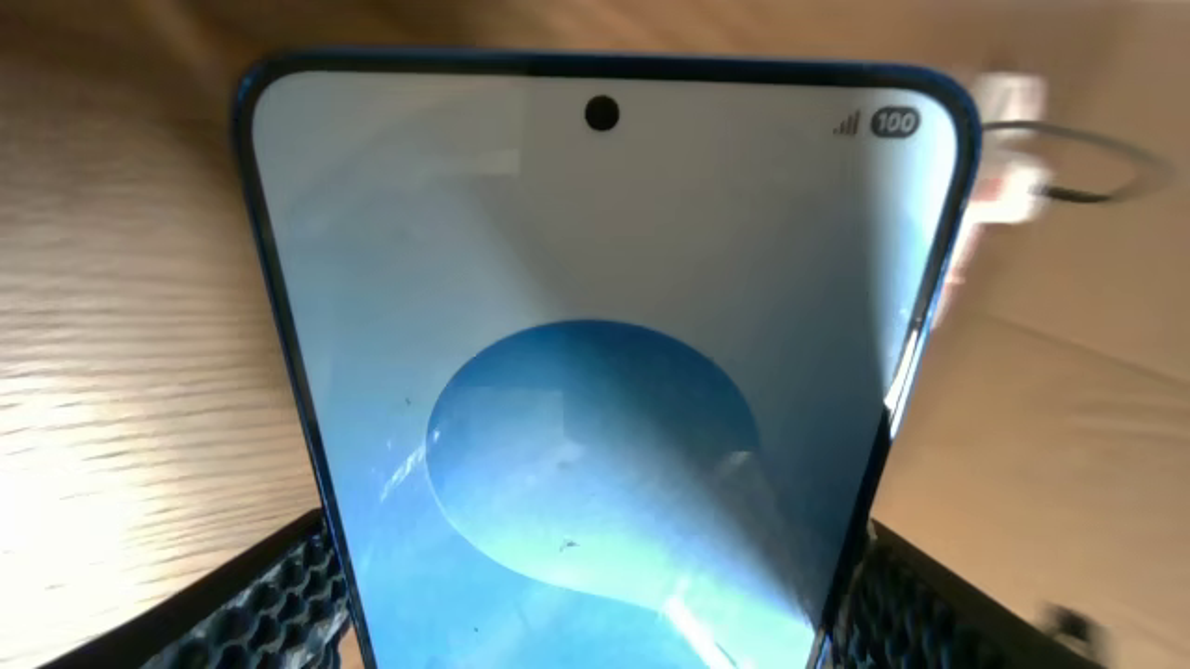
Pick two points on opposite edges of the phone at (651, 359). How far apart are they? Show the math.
True span ≈ 7.7 cm
Edges: (287, 359), (917, 359)
Span in the image = 917 − 287 = 630 px
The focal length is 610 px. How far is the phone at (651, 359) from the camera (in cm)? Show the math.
Depth = focal length × true span ÷ span in the image = 610 × 7.7 ÷ 630 = 7.5 cm
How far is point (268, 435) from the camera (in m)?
0.160
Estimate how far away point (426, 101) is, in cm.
6.1
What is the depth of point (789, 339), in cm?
7.1
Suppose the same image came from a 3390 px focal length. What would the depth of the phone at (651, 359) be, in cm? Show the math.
Depth = focal length × true span ÷ span in the image = 3390 × 7.7 ÷ 630 = 41.4 cm
